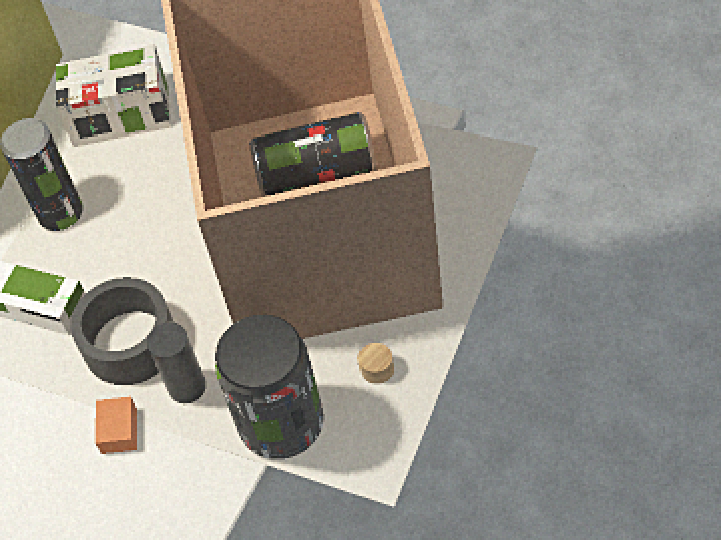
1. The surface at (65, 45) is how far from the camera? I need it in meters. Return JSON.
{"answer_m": 1.54}
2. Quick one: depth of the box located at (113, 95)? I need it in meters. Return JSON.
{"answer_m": 1.39}
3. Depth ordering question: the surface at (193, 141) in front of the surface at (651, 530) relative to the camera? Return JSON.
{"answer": true}
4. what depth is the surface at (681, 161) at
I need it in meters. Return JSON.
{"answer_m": 2.18}
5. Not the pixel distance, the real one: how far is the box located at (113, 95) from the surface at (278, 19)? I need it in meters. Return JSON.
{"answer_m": 0.21}
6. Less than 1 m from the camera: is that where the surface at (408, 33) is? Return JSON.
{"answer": false}
